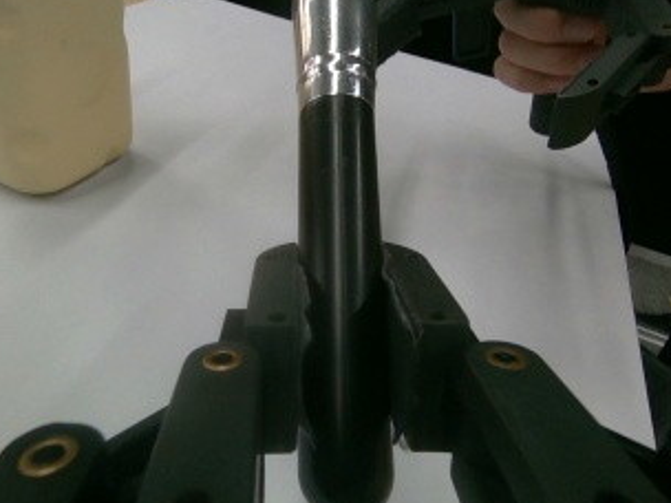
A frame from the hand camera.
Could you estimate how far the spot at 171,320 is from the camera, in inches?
about 8.0 inches
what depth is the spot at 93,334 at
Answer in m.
about 0.190 meters
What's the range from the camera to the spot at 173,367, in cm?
about 18.7 centimeters
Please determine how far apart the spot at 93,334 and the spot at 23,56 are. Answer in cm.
about 12.2 centimeters
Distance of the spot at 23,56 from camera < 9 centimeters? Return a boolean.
false
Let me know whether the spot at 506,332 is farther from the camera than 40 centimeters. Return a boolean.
false
